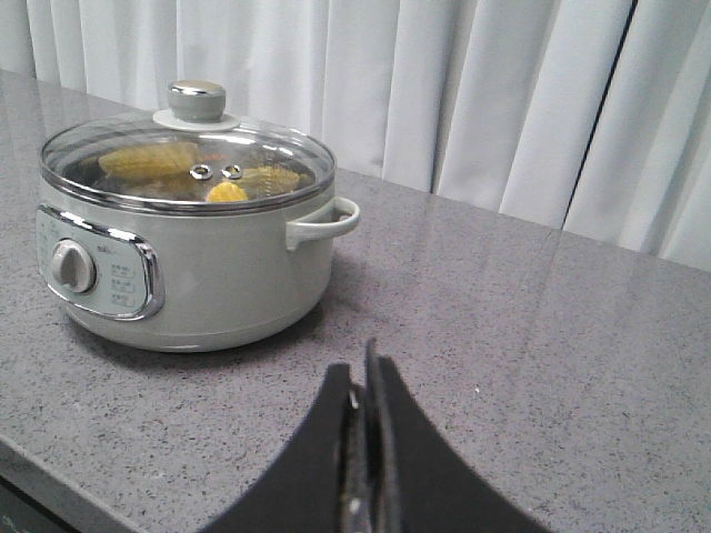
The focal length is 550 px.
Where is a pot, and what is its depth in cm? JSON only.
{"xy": [222, 279], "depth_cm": 39.9}
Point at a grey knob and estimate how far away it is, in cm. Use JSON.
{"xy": [197, 100], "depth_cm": 44.2}
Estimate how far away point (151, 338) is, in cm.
41.1
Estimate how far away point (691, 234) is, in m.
0.701
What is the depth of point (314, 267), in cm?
45.6
